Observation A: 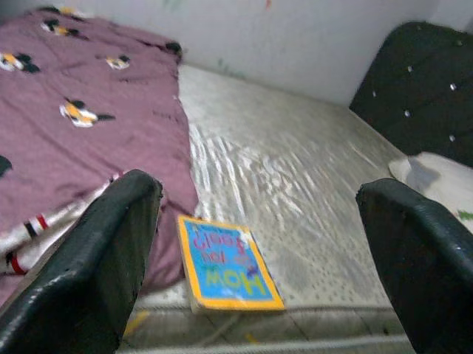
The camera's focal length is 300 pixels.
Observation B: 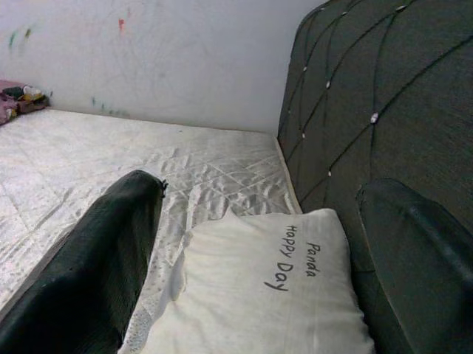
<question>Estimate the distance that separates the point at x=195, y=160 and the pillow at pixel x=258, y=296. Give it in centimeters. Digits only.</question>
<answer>71.3</answer>
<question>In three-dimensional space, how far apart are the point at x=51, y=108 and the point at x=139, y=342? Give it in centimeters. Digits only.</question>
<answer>122.4</answer>
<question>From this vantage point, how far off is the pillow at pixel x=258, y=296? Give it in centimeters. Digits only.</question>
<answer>38.9</answer>
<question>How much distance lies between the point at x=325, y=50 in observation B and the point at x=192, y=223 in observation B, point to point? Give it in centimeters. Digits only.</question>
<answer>56.8</answer>
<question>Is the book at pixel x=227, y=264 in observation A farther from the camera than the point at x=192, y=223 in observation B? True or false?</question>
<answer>False.</answer>
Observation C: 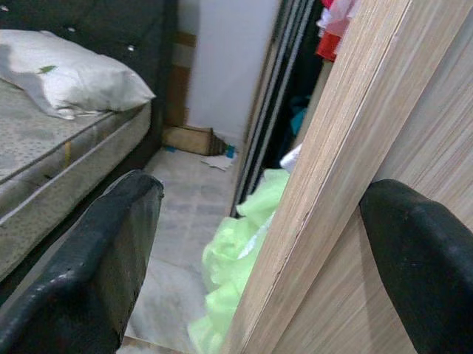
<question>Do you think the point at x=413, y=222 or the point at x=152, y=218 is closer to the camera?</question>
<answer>point at x=413, y=222</answer>
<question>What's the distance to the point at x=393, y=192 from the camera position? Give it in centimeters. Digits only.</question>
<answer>8.4</answer>
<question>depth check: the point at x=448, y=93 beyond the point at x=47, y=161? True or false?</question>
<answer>False.</answer>
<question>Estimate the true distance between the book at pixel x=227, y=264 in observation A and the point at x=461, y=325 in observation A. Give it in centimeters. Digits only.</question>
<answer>47.1</answer>
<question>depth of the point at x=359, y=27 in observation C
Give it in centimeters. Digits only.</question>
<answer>9.6</answer>
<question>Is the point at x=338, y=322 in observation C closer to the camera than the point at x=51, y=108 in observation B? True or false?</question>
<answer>True.</answer>
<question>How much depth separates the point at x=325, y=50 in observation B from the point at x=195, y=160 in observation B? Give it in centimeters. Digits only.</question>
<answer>25.7</answer>
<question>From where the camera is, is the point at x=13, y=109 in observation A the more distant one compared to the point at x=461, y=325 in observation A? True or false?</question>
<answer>True.</answer>
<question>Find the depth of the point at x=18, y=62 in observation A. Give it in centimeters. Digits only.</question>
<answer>87.5</answer>
